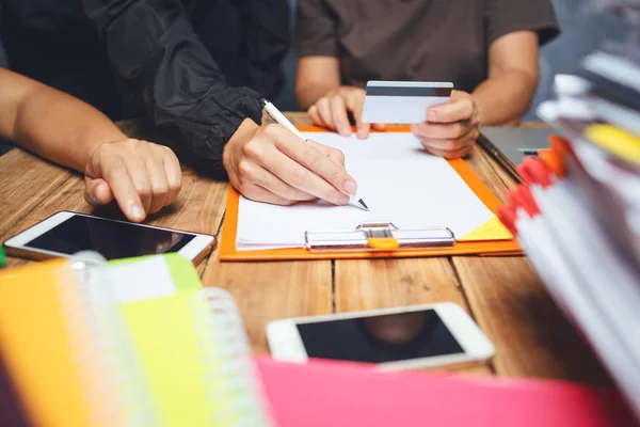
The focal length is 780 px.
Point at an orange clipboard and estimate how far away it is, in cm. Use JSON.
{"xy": [370, 254], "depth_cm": 58.0}
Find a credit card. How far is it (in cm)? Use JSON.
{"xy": [403, 100], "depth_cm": 75.8}
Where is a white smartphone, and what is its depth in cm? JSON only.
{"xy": [384, 338], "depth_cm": 48.7}
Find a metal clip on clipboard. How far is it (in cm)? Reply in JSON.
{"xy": [378, 238], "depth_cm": 58.2}
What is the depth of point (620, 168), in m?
0.41
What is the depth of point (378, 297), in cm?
53.6
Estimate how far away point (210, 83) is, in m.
0.76
